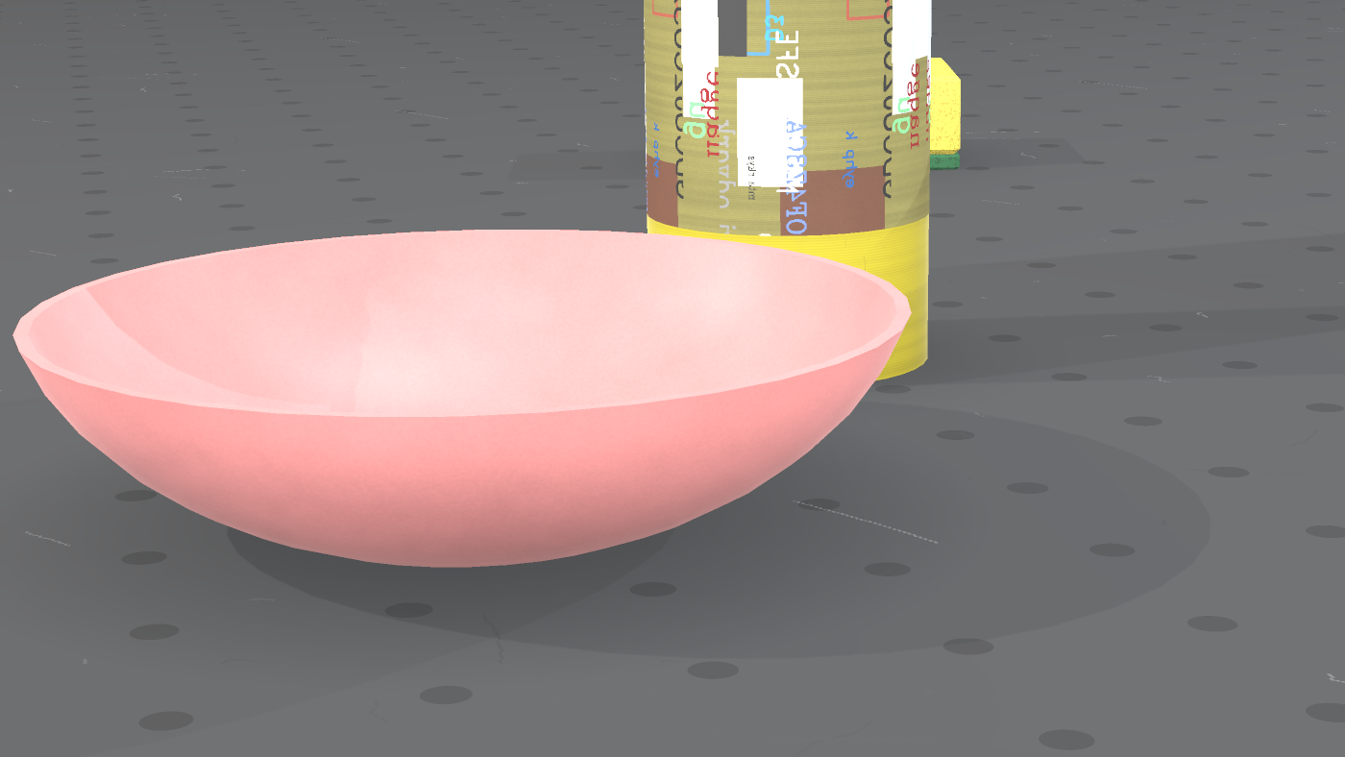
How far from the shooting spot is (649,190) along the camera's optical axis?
0.695m

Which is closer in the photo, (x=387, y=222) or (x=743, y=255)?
(x=743, y=255)

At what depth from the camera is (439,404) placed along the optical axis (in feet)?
2.057

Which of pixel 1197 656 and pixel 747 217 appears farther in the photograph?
pixel 747 217

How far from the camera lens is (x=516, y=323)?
0.643 meters

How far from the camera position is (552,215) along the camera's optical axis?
935mm

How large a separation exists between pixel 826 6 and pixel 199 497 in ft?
0.752

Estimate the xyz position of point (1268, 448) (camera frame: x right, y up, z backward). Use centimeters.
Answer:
(14.0, -1.6, -61.4)

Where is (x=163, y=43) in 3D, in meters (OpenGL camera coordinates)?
(-0.295, 0.194, -1.517)

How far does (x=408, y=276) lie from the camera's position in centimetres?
64.7

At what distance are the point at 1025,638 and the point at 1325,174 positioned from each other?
0.565 meters

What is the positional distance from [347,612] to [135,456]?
0.051m

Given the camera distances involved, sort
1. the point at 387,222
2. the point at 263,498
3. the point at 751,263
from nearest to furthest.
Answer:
the point at 263,498, the point at 751,263, the point at 387,222

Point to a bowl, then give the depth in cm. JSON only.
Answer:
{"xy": [464, 356], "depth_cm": 63.8}

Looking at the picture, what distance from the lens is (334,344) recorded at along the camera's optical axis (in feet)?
2.075

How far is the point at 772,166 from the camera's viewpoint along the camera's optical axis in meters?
0.664

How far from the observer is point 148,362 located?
1.953ft

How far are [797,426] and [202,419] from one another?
0.115 m
